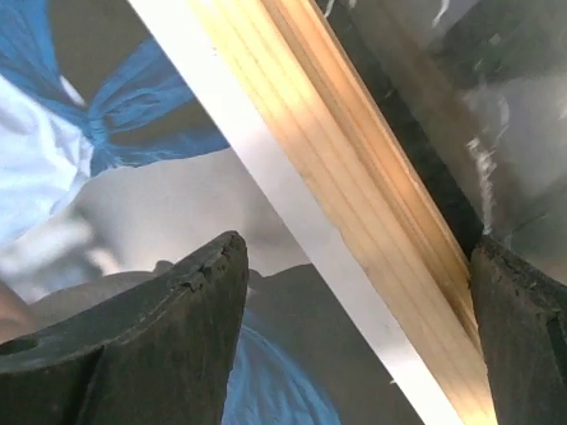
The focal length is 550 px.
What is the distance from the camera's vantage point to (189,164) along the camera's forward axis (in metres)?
0.15

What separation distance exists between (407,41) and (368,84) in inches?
0.56

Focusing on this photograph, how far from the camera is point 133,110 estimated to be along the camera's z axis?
0.15 metres

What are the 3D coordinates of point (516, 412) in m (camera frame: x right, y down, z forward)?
(0.045, 0.039, 0.103)

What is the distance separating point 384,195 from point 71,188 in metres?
0.09

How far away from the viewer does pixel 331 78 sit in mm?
128

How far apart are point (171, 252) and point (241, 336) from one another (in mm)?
33

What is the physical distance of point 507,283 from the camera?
109mm

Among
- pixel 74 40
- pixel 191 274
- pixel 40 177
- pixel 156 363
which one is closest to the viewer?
pixel 156 363

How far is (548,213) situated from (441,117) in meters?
0.04

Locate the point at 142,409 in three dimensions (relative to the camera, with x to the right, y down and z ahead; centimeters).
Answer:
(-2.1, 2.9, 8.7)

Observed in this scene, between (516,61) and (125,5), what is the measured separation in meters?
0.09

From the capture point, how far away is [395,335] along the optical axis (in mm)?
141

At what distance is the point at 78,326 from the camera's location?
93mm

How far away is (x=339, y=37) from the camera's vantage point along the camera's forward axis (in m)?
0.13

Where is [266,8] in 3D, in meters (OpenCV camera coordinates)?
(-0.003, -0.044, 0.119)

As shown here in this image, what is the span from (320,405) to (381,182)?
8.2cm

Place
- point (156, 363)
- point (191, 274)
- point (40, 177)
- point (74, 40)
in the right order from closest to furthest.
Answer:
1. point (156, 363)
2. point (191, 274)
3. point (74, 40)
4. point (40, 177)

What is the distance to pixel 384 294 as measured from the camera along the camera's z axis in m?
0.13

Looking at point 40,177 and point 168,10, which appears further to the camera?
point 40,177

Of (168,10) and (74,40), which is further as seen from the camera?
(74,40)

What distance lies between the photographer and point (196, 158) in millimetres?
150
